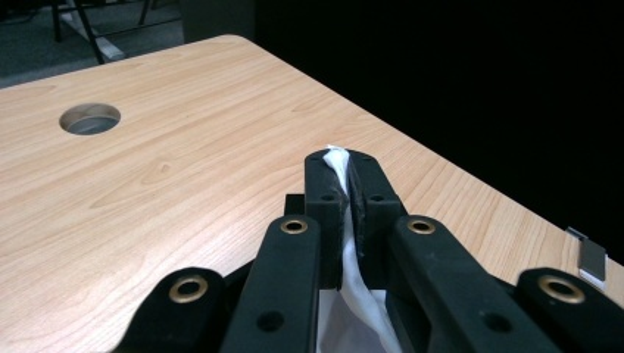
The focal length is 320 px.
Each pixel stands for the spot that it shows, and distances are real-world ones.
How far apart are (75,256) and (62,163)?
9.3 centimetres

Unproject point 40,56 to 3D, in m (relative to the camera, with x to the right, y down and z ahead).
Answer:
(-1.229, -0.545, 1.435)

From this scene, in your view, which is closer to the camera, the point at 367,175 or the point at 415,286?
the point at 415,286

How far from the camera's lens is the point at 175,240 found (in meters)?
0.232

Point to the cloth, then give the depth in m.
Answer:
(339,162), 0.104 m

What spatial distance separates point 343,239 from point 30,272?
21.9 cm

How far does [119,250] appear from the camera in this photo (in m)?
0.219

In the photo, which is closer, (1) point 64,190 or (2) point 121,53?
(1) point 64,190

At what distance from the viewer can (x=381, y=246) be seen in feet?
0.274

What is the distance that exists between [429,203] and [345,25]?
2.412ft

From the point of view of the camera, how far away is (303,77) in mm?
431

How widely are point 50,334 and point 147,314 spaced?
0.185 metres

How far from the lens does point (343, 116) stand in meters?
0.382

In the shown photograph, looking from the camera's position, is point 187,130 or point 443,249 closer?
point 443,249

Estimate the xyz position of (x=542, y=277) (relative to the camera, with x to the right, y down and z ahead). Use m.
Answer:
(0.044, 0.019, 0.060)

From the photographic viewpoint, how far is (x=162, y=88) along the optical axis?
35.3 cm

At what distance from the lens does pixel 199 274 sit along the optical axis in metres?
0.062

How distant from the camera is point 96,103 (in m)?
0.318
